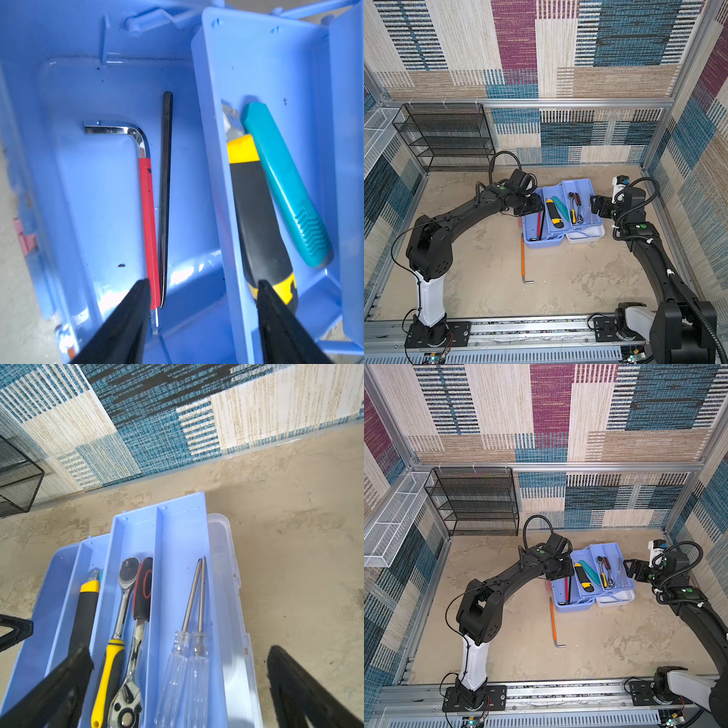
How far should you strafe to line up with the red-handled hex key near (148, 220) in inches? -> left: 1.9 inches
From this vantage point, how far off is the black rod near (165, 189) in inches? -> 7.7 inches
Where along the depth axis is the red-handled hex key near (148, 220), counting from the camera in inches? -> 7.4 inches
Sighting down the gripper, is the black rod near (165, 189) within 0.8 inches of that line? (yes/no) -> no
